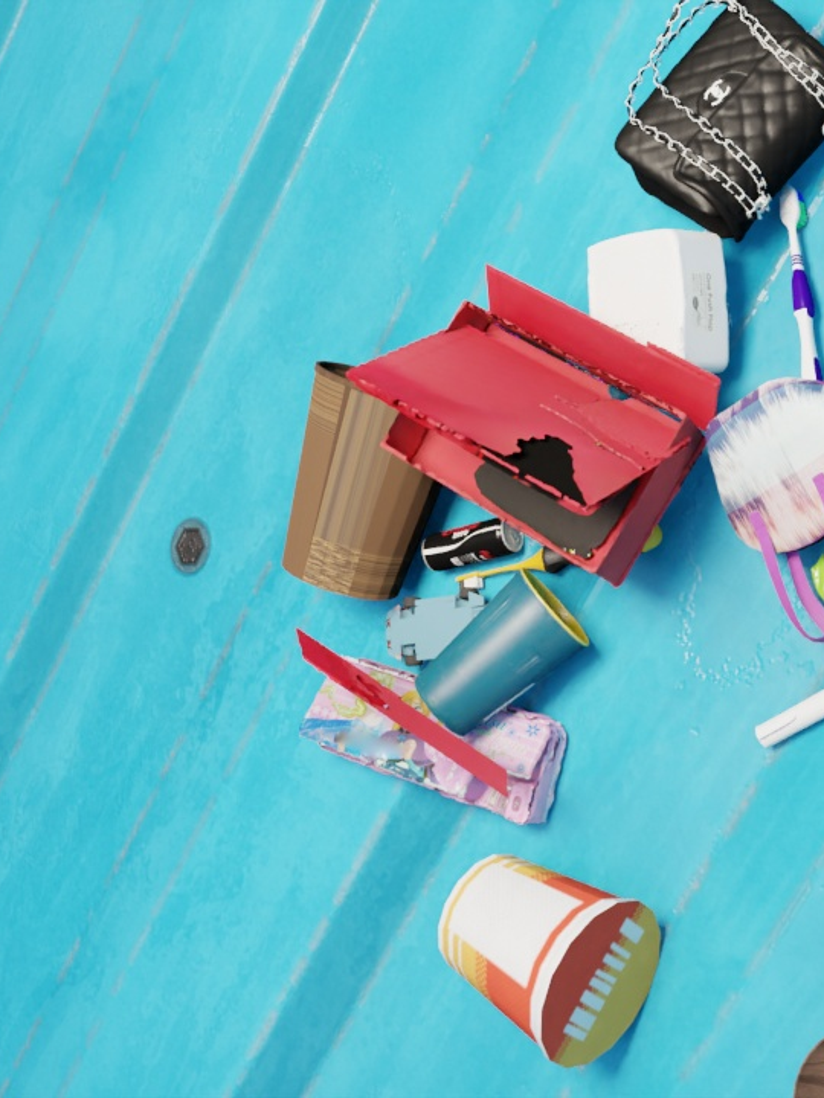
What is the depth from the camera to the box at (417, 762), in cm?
112.2
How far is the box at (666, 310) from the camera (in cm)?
104.4
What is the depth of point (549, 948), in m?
0.96
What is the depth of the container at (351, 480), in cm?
114.6
